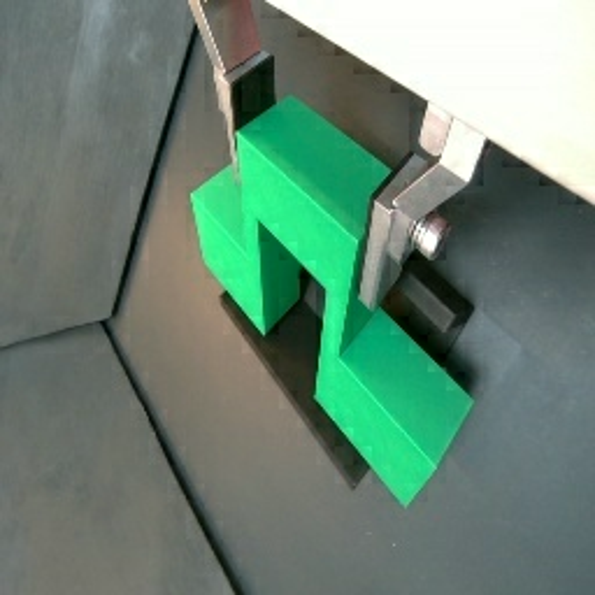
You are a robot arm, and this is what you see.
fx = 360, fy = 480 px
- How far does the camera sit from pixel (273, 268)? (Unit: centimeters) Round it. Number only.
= 19
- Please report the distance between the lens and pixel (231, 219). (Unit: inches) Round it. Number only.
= 8
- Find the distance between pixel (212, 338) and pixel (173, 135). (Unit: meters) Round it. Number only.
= 0.14
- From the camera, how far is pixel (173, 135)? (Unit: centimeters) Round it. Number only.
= 32
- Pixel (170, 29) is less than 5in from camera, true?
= No.
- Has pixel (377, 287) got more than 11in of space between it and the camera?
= No.
